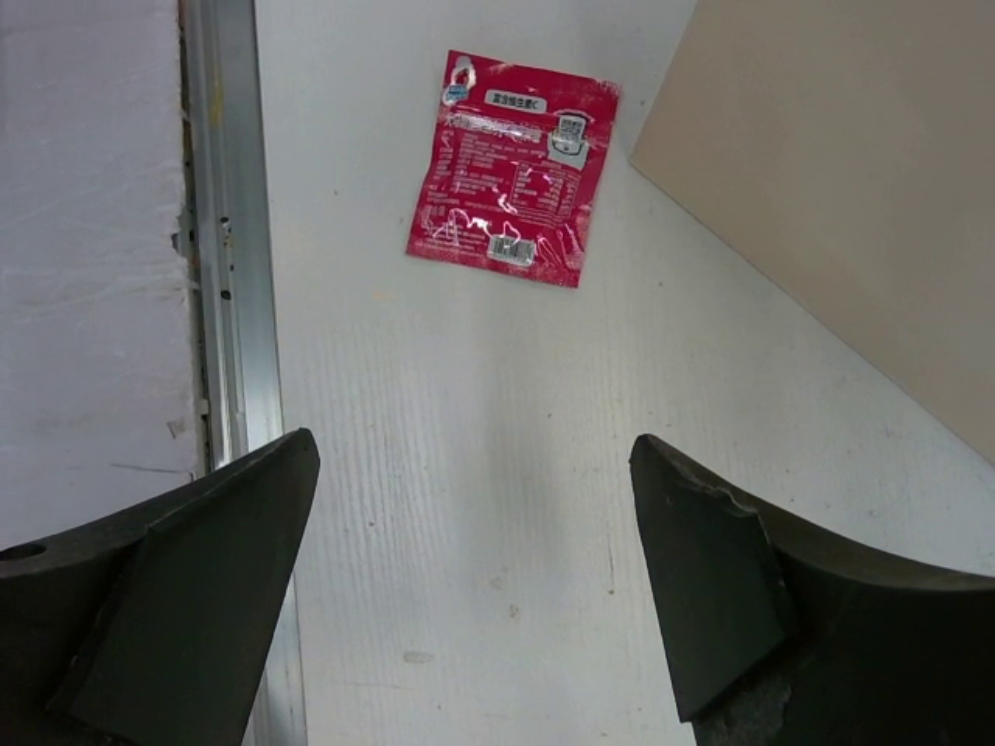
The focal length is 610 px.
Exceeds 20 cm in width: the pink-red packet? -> No.
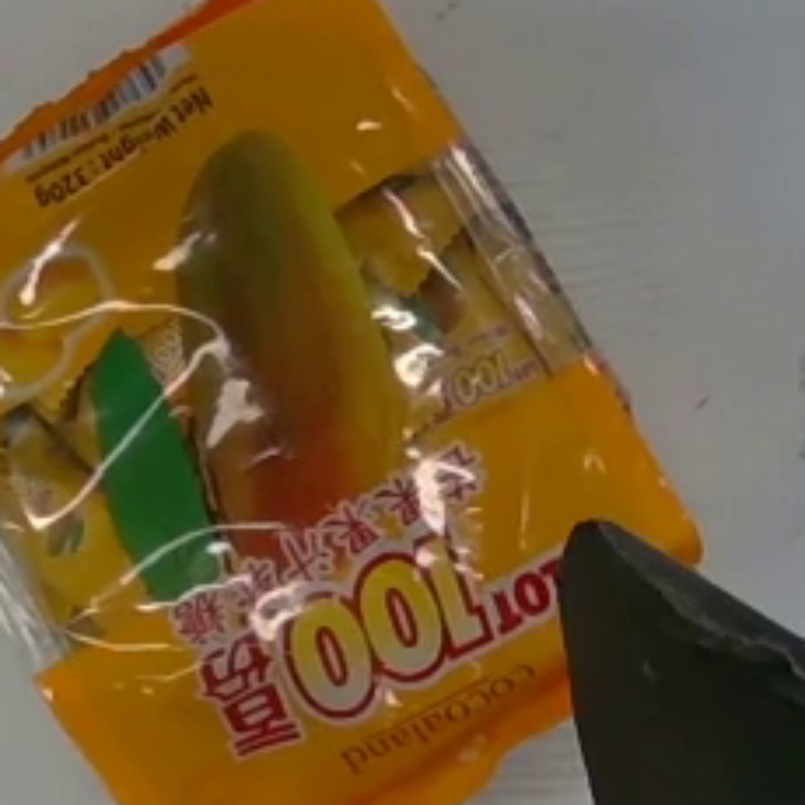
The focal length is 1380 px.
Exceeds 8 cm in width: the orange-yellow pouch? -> Yes.
